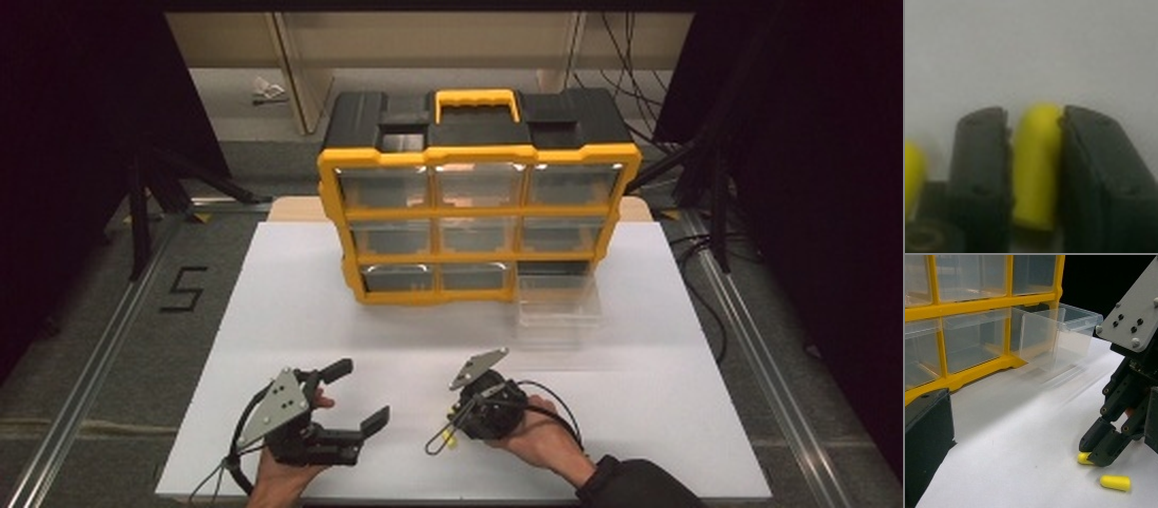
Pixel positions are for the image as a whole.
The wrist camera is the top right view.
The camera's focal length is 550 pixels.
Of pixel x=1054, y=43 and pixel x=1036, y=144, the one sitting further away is pixel x=1054, y=43.
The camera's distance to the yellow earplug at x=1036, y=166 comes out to 3.6 inches.
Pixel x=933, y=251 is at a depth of 2.5 inches.
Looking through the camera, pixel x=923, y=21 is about 4.9 inches away.
